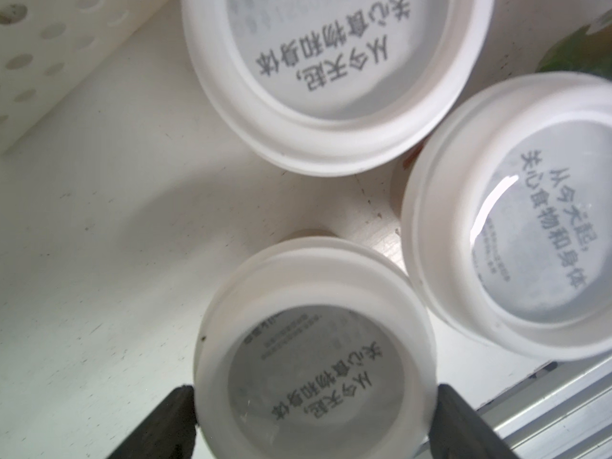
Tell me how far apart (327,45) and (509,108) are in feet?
0.147

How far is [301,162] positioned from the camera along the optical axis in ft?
0.252

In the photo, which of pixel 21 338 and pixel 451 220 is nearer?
pixel 451 220

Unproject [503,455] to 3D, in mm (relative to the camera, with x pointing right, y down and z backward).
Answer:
(41, 44, -66)

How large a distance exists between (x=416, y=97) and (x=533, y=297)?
0.061 metres

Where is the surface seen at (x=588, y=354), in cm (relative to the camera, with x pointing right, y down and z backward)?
(7.2, 3.0, -8.0)

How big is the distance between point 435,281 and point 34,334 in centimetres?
19.5

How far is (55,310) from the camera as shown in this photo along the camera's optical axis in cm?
16.4

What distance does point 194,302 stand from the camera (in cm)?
16.3

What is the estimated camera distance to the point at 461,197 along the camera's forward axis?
73 millimetres

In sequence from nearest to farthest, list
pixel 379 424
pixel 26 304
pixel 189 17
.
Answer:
pixel 189 17, pixel 379 424, pixel 26 304

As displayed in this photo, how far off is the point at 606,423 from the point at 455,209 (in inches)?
8.15

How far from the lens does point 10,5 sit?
0.270ft

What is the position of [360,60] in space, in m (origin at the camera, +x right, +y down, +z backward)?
(0.013, -0.039, -0.076)

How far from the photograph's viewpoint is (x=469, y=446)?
7.2cm

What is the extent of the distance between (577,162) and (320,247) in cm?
6.9

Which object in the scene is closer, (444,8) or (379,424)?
(444,8)

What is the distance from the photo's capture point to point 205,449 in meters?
0.184

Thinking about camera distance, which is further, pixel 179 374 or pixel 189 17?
pixel 179 374

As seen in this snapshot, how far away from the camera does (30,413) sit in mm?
179

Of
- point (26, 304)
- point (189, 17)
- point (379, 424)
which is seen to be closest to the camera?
point (189, 17)

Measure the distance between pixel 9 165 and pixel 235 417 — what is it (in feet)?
0.487

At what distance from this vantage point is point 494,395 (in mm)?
180
